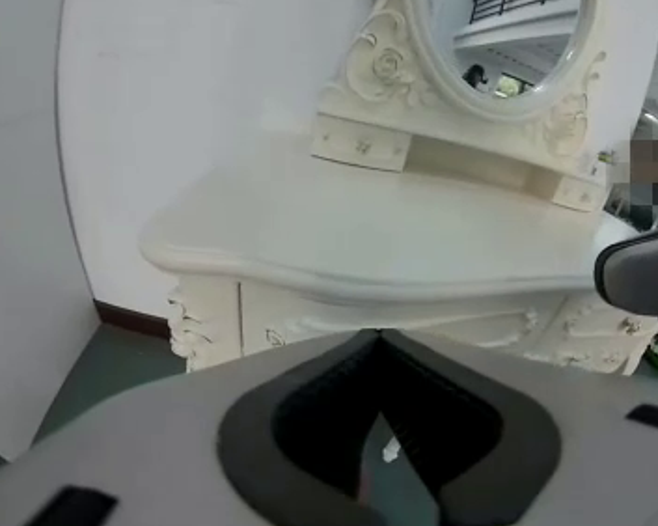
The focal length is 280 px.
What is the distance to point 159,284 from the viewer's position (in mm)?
821

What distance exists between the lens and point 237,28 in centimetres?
43.1

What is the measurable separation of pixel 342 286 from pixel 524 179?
0.626 meters

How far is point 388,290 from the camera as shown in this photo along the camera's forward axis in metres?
0.227

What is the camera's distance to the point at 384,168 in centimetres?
46.6

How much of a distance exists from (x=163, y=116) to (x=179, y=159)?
0.104m

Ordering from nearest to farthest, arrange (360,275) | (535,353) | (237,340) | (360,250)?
1. (360,275)
2. (360,250)
3. (237,340)
4. (535,353)

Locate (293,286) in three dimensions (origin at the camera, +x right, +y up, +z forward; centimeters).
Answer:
(-2.8, -1.9, 22.8)

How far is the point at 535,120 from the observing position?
19.45 inches

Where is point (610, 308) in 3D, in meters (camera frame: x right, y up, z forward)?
(0.429, -0.099, 0.319)

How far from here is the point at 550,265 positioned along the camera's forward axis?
11.22 inches

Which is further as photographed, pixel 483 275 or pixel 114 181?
pixel 114 181

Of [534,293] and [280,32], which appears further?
[280,32]

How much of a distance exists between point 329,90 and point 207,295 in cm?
43.5

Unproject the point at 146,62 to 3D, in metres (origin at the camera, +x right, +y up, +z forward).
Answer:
(-0.415, 0.400, 0.465)

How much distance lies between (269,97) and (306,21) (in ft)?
0.571

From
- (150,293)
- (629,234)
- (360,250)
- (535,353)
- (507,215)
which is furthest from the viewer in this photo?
(150,293)

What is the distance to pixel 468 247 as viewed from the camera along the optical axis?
0.983 ft

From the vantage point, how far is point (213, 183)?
31.8 centimetres

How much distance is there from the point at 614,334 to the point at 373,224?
0.487m

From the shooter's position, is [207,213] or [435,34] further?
[435,34]

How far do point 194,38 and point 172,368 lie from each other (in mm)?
942

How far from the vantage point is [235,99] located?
1.693 feet
